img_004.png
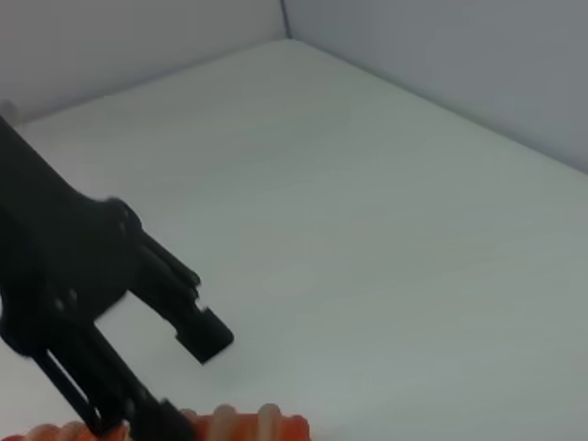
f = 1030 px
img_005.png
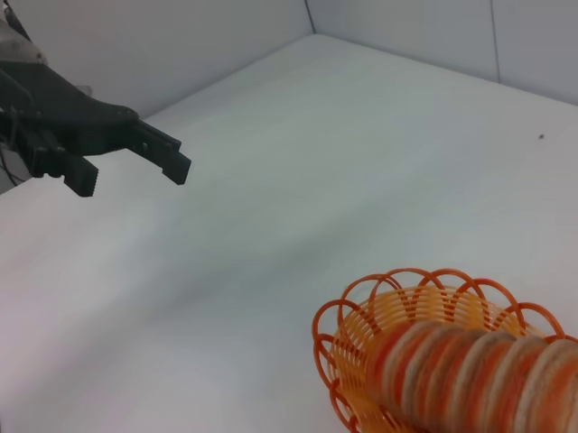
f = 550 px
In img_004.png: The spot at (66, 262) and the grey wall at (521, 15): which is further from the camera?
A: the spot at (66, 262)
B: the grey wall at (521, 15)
B
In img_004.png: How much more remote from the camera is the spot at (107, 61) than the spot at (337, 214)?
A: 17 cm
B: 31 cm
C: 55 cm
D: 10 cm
B
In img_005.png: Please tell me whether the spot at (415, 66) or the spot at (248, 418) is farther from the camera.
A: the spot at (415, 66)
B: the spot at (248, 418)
A
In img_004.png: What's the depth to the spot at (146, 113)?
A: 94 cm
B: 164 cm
A
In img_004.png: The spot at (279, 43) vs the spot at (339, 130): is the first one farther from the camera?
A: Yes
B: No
A
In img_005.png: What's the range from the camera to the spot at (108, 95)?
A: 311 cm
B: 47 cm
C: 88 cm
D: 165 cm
C
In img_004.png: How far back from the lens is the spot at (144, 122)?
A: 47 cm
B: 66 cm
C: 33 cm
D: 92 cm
D
